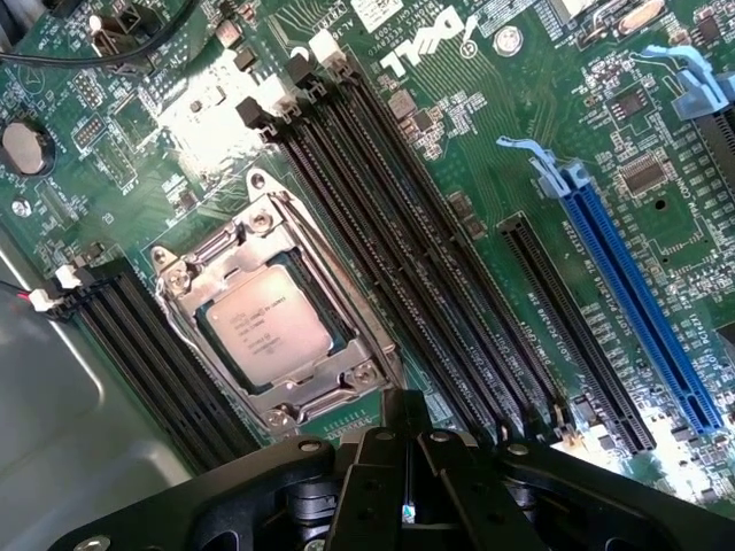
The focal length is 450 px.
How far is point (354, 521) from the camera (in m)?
0.07
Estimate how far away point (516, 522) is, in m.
0.07
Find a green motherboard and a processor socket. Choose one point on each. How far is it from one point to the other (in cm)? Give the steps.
Green motherboard: at (156, 152), depth ≈ 17.3 cm
Processor socket: at (264, 301), depth ≈ 17.1 cm
Offset in the image plane ≈ 7.1 cm
Depth offset = 17.3 - 17.1 = 0.2 cm
Total distance = √(offset in the image plane² + depth offset²) = √(7.1² + 0.2²) = 7.1 cm
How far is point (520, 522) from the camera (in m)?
0.07
